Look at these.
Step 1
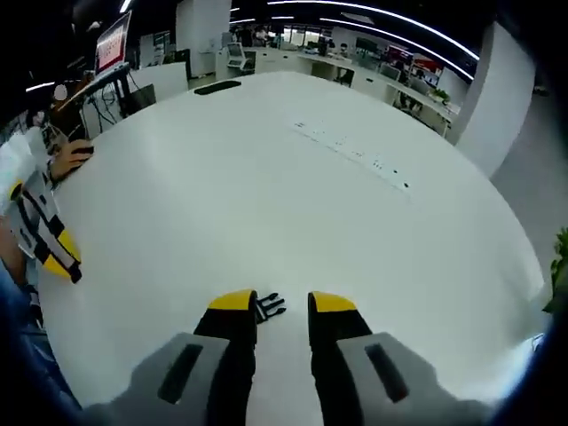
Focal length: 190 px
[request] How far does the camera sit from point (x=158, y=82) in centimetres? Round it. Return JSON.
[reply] {"estimate_cm": 126}
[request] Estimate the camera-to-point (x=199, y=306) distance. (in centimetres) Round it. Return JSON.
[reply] {"estimate_cm": 14}
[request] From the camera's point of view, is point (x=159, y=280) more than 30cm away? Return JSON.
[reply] {"estimate": false}
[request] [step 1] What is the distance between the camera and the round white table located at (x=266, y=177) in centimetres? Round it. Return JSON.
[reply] {"estimate_cm": 25}
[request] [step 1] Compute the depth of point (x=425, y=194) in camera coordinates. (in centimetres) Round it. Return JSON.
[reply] {"estimate_cm": 28}
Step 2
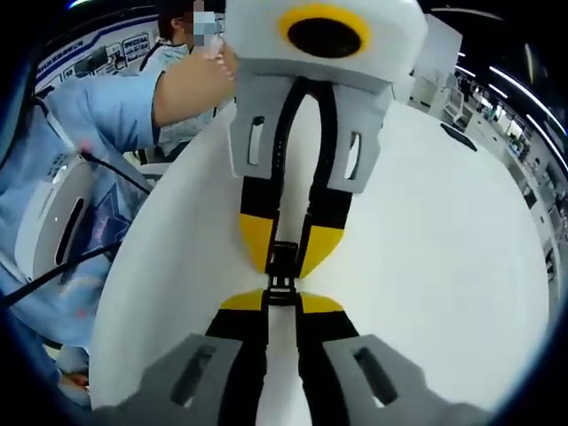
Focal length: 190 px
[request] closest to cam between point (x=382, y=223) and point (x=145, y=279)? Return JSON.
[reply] {"estimate": "point (x=145, y=279)"}
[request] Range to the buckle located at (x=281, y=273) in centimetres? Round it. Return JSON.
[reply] {"estimate_cm": 14}
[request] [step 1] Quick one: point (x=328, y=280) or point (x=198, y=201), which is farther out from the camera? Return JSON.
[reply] {"estimate": "point (x=198, y=201)"}
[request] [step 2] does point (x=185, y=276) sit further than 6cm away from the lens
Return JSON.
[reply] {"estimate": true}
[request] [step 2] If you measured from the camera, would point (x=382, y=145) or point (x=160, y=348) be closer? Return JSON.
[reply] {"estimate": "point (x=160, y=348)"}
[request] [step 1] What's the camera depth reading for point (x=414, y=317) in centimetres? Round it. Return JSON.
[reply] {"estimate_cm": 14}
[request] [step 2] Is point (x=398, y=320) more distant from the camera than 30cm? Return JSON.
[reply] {"estimate": false}
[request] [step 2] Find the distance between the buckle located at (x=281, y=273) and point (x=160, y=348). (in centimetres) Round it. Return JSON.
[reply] {"estimate_cm": 12}
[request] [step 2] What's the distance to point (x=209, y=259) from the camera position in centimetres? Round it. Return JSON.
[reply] {"estimate_cm": 15}
